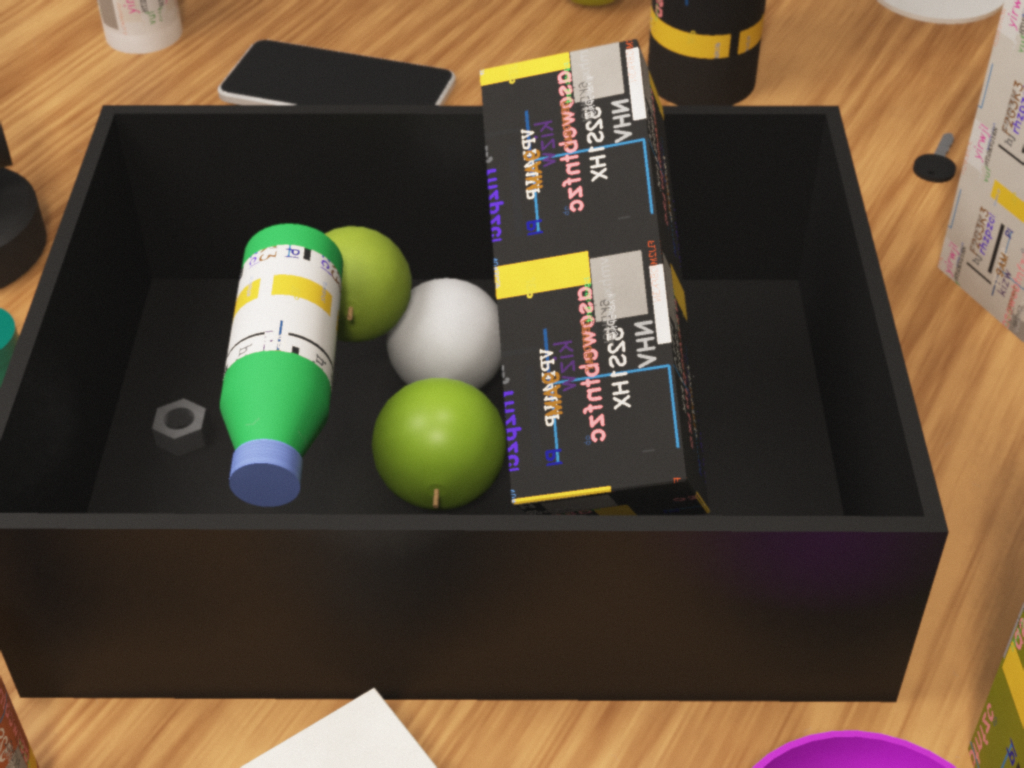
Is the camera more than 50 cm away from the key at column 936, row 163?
yes
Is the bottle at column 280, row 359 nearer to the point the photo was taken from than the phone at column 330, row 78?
yes
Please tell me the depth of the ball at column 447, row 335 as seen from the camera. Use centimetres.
77 cm
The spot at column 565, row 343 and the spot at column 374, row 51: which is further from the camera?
the spot at column 374, row 51
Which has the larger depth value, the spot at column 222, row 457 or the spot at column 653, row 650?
the spot at column 222, row 457
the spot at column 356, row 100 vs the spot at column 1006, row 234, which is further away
the spot at column 356, row 100
